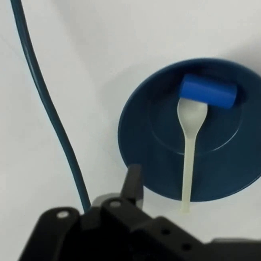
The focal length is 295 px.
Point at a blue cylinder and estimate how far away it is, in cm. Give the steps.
Location: (208, 91)
Endpoints: (180, 84), (236, 98)
Size in pixels = sqrt((236 - 180)^2 + (98 - 84)^2) = 58 px
Real size: about 6.3 cm
Distance = focal length * real size / size in pixels = 295 * 6.3 / 58 = 32.0 cm
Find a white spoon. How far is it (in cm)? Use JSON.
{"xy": [189, 151], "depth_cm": 36.7}
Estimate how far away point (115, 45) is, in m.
0.321
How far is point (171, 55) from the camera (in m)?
0.328
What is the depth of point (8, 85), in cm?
34.7
